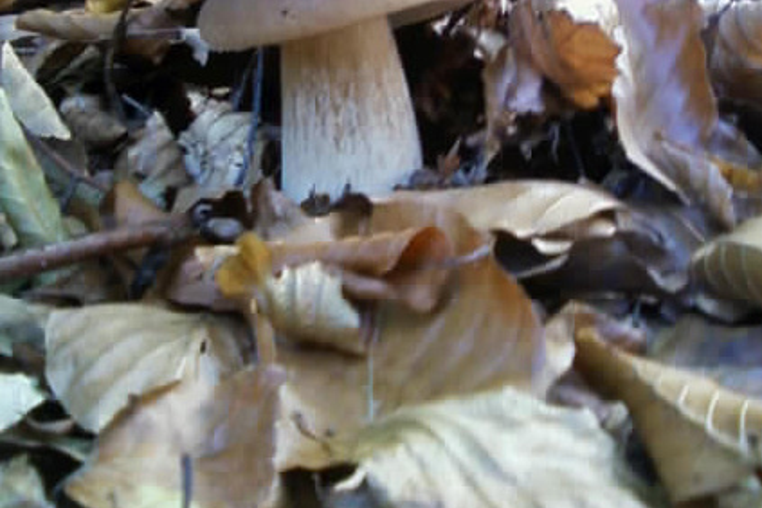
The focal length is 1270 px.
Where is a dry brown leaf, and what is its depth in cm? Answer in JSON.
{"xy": [570, 233], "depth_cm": 31.6}
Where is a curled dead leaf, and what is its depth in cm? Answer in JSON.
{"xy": [694, 422], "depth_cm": 24.4}
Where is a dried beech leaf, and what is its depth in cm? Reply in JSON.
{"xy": [663, 85], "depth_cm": 36.6}
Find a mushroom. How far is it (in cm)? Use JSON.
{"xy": [343, 44], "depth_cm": 39.4}
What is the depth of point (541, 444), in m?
0.244
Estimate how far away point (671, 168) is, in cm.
34.1
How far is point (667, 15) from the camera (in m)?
0.376
